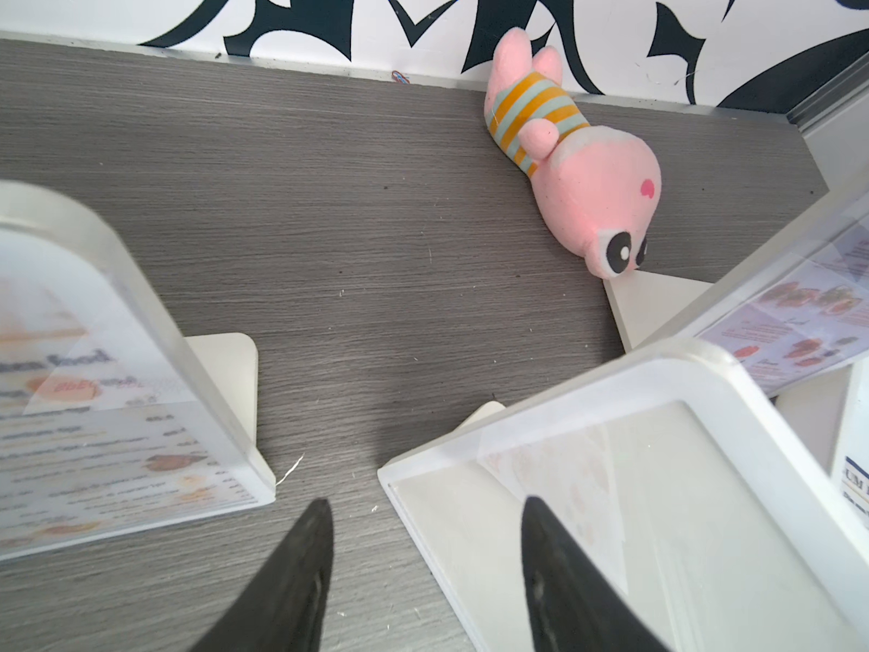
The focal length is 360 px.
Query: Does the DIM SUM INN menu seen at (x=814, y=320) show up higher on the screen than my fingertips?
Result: yes
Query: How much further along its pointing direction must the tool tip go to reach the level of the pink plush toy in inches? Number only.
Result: 9.1
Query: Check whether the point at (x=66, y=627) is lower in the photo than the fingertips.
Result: yes
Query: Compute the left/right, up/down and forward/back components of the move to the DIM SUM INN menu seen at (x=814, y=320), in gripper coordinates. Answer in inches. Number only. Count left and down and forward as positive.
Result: (-10.3, 1.0, 6.0)
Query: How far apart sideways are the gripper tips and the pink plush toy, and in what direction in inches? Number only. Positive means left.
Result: -5.2
